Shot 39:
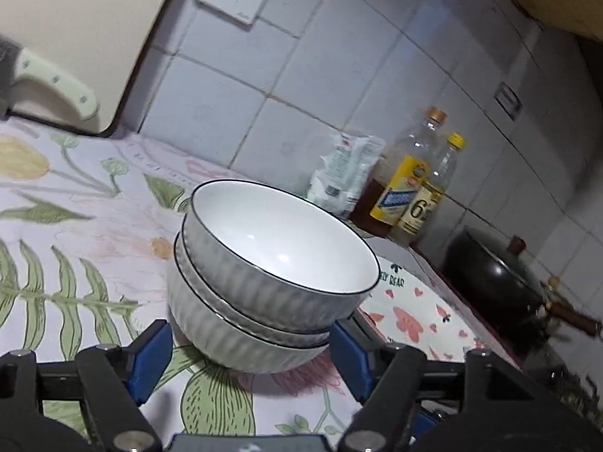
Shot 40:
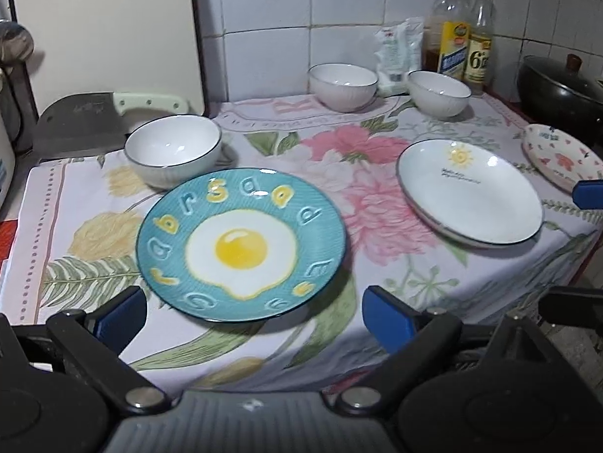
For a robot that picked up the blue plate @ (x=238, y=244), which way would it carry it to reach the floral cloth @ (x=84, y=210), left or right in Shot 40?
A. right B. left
B. left
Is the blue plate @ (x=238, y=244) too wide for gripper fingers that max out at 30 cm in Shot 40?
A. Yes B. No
B. No
